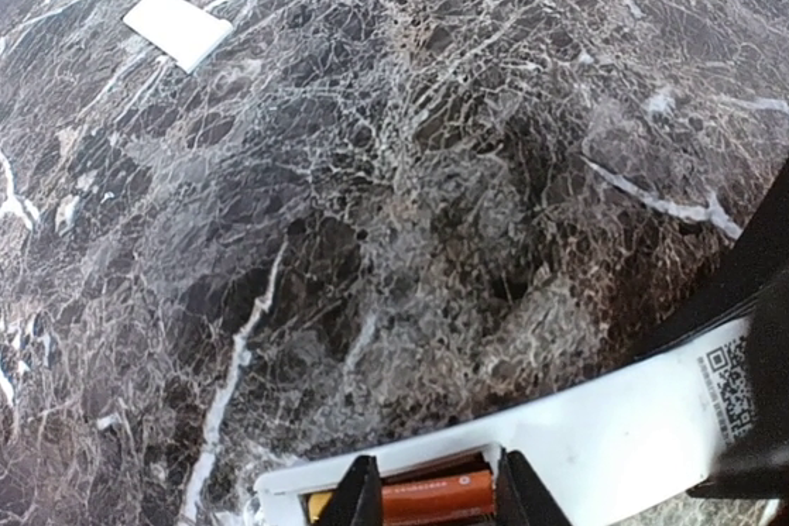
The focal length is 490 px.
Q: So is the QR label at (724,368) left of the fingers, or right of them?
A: right
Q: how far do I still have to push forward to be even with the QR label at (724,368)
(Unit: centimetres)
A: 1.5 centimetres
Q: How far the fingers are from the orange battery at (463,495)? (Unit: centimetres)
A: 1.1 centimetres
